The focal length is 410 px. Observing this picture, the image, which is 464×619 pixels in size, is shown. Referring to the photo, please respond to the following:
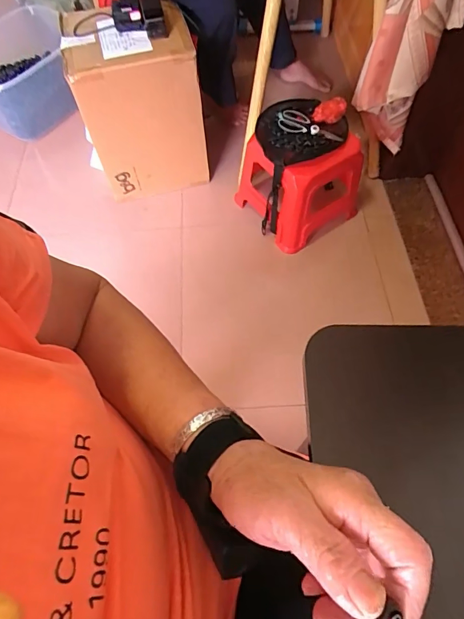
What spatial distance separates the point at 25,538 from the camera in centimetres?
19.2

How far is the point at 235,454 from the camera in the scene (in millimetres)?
252

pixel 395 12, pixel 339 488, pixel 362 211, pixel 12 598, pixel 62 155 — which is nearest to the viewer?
pixel 12 598

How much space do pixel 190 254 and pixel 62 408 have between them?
1.204 m

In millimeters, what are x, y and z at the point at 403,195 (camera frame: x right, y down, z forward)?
(588, -396, 1403)

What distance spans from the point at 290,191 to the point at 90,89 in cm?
62.0

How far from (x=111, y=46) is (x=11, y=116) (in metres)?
0.670

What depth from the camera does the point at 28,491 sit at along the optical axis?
0.199m

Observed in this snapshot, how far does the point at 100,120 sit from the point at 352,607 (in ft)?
4.262

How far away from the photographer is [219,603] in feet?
1.041

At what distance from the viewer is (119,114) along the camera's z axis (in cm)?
117.6

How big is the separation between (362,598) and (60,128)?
1744mm

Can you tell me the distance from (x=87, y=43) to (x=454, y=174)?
1.189m

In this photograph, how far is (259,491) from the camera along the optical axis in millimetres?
216

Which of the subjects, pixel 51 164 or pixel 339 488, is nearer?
pixel 339 488

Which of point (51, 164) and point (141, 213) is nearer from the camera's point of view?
point (141, 213)

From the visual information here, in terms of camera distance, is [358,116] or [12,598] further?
[358,116]

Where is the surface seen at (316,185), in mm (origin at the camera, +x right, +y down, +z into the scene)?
(236, -348, 1132)

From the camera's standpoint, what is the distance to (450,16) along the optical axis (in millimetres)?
900

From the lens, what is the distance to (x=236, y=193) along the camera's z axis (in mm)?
1401

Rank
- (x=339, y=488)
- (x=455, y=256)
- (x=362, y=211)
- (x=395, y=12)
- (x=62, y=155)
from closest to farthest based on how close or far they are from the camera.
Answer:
(x=339, y=488)
(x=395, y=12)
(x=455, y=256)
(x=362, y=211)
(x=62, y=155)

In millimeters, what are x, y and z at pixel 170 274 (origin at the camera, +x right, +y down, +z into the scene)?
(-215, -124, 1413)

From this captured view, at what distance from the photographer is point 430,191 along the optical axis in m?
1.371
